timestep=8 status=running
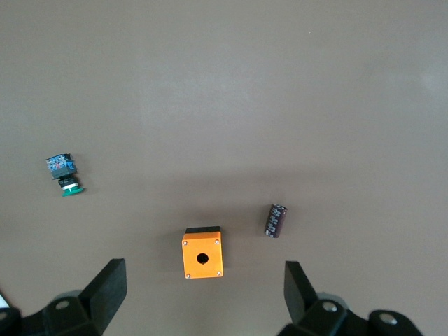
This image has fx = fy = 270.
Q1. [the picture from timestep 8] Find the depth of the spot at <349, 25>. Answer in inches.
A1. 19.9

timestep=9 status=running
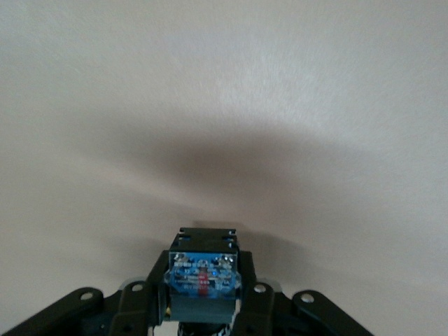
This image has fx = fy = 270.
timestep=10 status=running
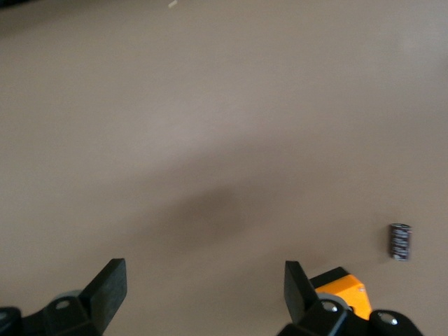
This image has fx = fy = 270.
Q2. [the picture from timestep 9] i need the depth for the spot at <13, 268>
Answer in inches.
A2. 7.7

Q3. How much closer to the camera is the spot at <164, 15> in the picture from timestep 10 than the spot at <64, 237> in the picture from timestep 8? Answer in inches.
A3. 5.5

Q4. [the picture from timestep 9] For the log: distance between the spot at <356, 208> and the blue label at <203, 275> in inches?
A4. 3.9

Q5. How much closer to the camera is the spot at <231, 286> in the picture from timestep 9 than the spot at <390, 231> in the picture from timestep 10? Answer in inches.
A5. 14.4

